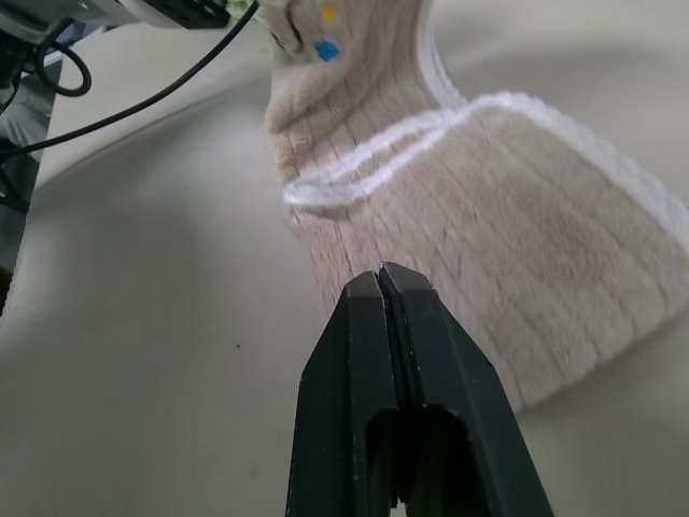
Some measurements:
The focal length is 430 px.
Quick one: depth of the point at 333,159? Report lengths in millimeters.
224 millimeters.
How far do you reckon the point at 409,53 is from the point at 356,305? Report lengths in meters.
0.195 meters.
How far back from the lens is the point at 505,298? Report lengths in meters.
0.136 meters.
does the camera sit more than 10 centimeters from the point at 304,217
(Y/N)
Y.
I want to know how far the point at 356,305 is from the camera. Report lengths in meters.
0.074 meters.
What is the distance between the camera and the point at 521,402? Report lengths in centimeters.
12.5 centimeters.
